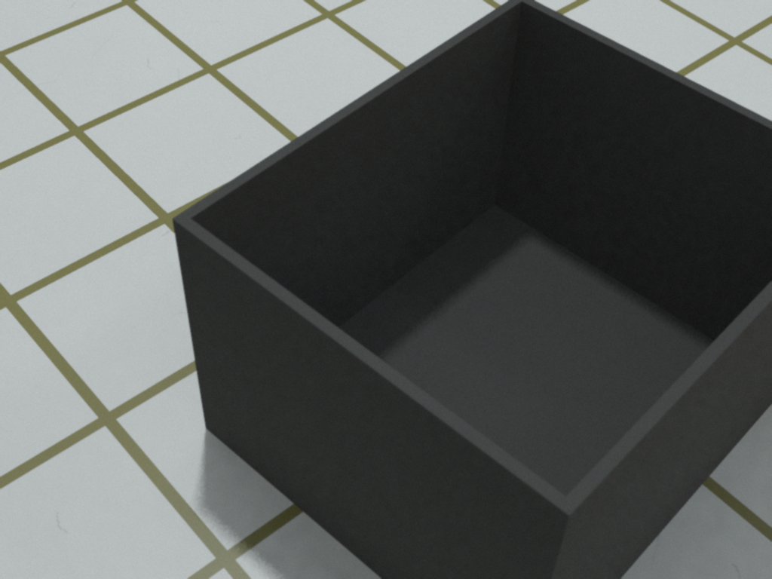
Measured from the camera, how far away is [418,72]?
0.933 feet

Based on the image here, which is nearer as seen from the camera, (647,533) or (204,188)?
(647,533)

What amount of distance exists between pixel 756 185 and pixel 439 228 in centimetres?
9.5

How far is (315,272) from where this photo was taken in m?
0.298

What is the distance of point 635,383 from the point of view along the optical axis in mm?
313

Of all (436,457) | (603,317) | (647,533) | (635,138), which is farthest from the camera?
(603,317)

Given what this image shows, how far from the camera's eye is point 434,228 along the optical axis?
13.27 inches

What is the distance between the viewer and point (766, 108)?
401 mm

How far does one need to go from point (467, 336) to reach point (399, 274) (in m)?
0.029

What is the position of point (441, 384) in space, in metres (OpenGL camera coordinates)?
(0.015, -0.026, -0.311)

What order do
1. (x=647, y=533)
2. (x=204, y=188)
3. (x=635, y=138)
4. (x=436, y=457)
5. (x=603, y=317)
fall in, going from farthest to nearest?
(x=204, y=188) > (x=603, y=317) > (x=635, y=138) > (x=647, y=533) > (x=436, y=457)

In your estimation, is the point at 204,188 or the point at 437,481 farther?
the point at 204,188

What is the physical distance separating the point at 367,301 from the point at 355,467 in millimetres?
87

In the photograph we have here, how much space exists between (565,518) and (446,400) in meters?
0.110

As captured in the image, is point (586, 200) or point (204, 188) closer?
point (586, 200)

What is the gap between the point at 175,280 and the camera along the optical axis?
1.111ft

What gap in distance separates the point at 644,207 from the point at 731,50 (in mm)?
141

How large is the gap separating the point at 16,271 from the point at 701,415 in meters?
0.206

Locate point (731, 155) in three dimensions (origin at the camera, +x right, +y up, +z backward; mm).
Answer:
(87, 34, -284)

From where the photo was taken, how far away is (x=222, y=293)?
0.248 meters

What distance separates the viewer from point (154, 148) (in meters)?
0.378

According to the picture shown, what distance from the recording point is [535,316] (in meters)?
0.329

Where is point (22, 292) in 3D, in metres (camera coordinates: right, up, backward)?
(-0.107, -0.001, -0.334)
